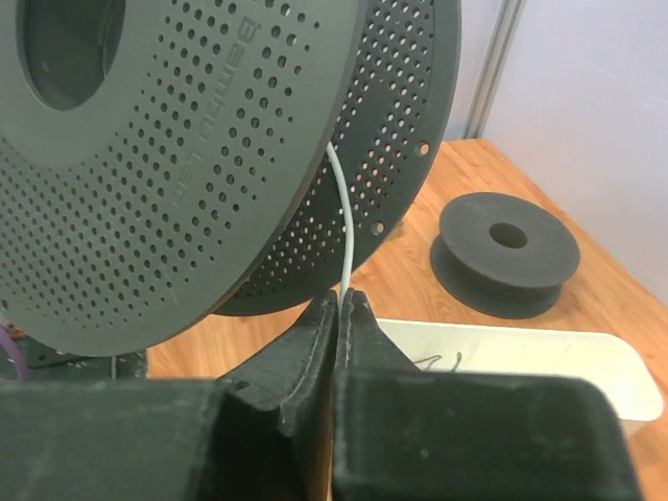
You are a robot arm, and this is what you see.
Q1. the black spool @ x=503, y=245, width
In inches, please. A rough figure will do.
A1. Something like 7 inches.

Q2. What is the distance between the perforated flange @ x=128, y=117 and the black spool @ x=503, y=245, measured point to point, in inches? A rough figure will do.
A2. Looks like 24 inches.

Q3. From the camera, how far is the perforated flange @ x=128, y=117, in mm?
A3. I'd estimate 115 millimeters.

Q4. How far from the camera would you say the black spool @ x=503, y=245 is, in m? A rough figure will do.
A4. It's 0.66 meters away.

